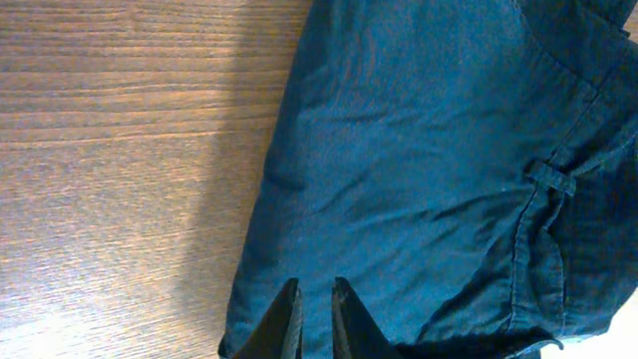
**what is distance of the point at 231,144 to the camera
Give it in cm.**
It's about 18.0 cm away.

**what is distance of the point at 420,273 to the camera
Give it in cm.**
It's about 20.6 cm away.

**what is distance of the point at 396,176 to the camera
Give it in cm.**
It's about 18.7 cm away.

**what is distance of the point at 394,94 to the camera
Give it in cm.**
It's about 17.5 cm away.

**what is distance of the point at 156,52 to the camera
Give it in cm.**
It's about 16.1 cm away.

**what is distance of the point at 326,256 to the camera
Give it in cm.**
It's about 17.7 cm away.

